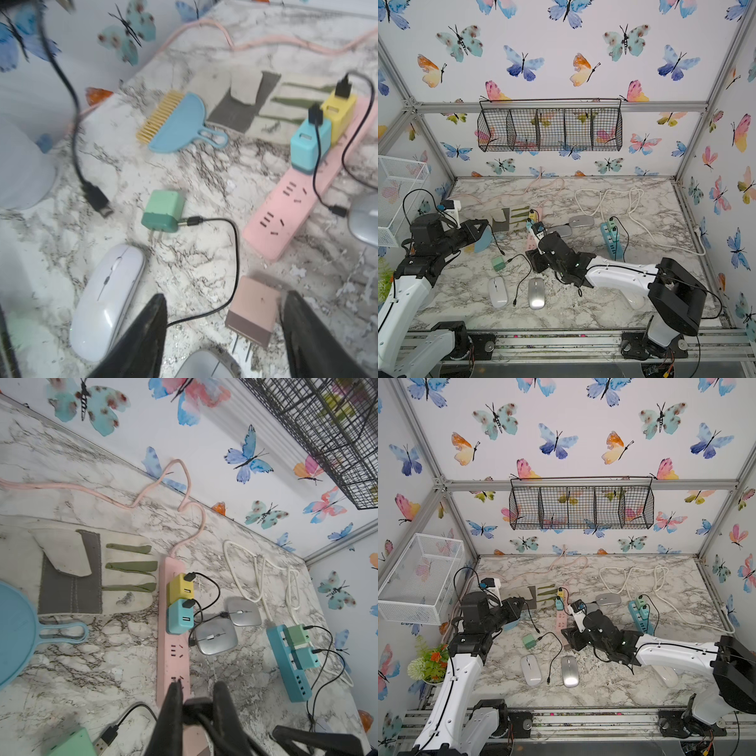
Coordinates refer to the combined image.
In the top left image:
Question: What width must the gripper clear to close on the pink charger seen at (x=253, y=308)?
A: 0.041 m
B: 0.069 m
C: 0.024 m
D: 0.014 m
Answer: A

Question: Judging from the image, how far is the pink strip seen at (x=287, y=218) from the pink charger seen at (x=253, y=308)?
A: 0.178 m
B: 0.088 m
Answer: B

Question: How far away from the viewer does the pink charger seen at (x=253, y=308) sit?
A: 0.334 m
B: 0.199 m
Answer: B

